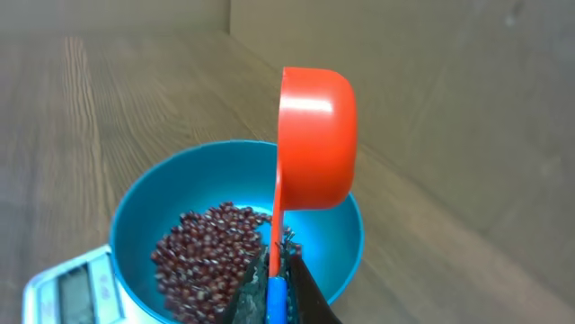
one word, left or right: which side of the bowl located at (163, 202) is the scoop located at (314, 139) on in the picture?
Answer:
Right
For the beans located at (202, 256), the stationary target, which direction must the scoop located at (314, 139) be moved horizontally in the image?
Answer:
Left
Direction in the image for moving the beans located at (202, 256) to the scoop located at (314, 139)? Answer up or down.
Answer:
Up
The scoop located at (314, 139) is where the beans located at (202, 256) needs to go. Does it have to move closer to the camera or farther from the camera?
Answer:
Closer
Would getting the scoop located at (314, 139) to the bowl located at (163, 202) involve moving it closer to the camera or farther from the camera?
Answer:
Farther
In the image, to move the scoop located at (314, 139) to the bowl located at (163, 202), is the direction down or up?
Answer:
Down
